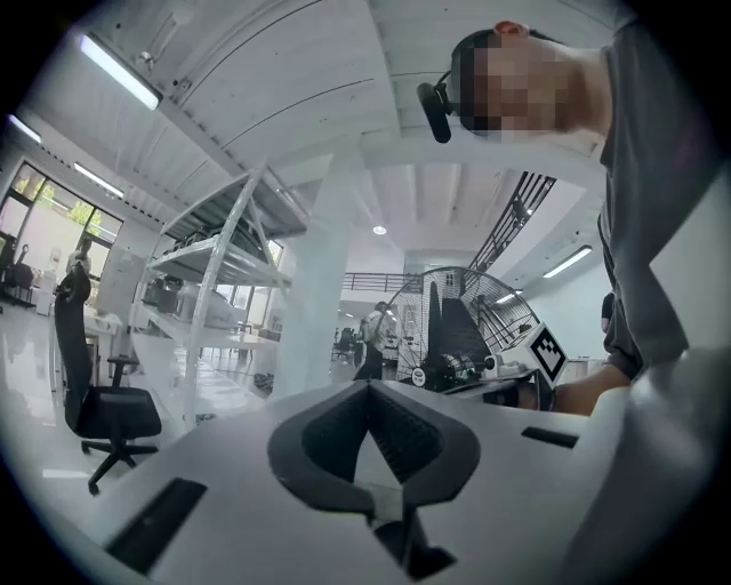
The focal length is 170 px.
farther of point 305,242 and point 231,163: point 231,163
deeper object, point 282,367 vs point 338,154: point 338,154
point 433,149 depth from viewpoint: 1148 millimetres
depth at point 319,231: 1037 millimetres
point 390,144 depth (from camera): 1234 millimetres
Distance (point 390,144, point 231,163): 1961 millimetres
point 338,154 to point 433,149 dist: 811 millimetres
